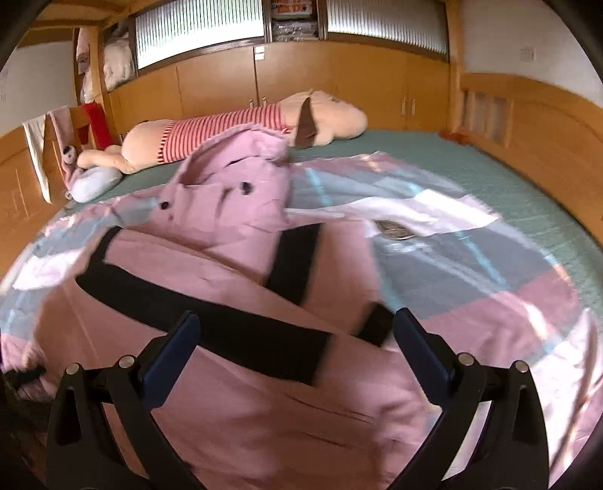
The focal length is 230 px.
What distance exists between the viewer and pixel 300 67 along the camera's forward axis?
894mm

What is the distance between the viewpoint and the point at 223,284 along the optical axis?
19.3 cm

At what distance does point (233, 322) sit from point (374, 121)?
129.8 cm

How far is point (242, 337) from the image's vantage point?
163mm

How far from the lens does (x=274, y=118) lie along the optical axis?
0.816 meters

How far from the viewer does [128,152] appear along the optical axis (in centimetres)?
75.5

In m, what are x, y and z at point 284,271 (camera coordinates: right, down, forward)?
(-0.015, 0.026, 0.237)

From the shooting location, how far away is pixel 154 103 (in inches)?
34.23

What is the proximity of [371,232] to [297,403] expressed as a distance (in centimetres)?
28.6

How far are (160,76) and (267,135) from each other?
35.55 inches

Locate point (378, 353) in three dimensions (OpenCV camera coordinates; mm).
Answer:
(65, 87, 165)

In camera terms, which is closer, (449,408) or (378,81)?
(449,408)

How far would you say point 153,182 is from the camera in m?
0.668

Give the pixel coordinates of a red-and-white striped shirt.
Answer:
(225, 124)

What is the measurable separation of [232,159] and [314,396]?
1.780 ft

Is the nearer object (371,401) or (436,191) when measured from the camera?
(371,401)

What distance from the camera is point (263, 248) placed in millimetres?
262

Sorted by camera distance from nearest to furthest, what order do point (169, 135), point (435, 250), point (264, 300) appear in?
point (264, 300)
point (435, 250)
point (169, 135)
